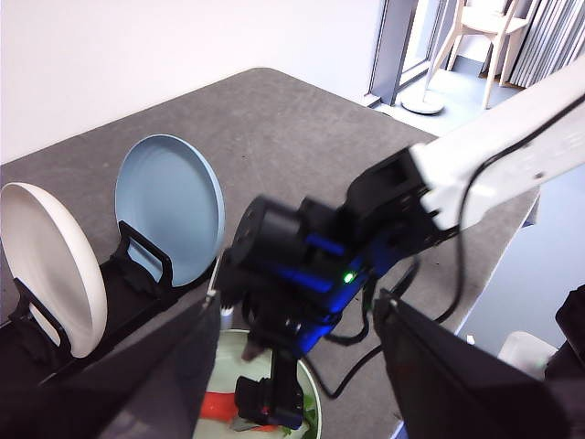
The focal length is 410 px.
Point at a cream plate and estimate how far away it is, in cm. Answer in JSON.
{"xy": [46, 265], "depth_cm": 50.1}
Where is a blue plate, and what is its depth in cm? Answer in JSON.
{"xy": [171, 215], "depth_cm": 57.9}
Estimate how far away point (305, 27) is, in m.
1.380
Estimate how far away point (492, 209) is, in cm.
76.7
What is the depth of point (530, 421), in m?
0.060
